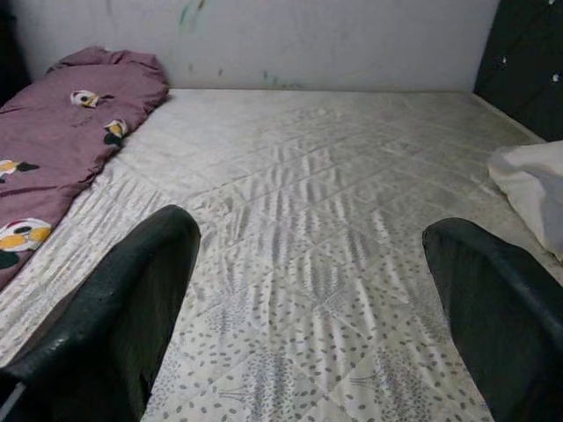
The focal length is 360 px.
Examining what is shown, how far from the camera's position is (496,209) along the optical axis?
2.520ft

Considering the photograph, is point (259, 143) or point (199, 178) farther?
point (259, 143)

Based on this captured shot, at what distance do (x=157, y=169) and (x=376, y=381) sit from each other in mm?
703

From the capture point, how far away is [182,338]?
487 millimetres

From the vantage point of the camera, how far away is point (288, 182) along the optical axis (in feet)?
2.771

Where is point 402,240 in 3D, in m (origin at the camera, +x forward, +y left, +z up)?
(0.672, -0.226, -0.061)

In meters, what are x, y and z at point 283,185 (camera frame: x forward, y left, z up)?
(0.833, -0.003, 0.054)

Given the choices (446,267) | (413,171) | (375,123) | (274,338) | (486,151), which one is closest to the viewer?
(446,267)

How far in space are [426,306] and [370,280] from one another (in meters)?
0.090

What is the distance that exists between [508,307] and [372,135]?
1.073m

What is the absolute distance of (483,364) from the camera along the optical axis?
7.8 cm

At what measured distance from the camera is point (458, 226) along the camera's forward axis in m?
0.091

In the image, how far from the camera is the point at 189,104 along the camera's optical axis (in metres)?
1.324

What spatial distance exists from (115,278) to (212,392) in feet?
1.376

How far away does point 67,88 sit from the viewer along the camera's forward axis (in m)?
1.260

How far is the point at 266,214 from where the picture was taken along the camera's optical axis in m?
0.736

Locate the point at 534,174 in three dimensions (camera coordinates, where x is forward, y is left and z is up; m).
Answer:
(0.695, -0.491, 0.066)

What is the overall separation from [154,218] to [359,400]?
1.373 ft

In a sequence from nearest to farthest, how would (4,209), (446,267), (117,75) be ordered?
(446,267)
(4,209)
(117,75)

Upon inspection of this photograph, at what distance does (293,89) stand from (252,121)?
0.423m

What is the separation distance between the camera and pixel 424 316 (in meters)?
0.523

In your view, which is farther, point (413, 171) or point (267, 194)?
point (413, 171)

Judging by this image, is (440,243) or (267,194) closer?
(440,243)
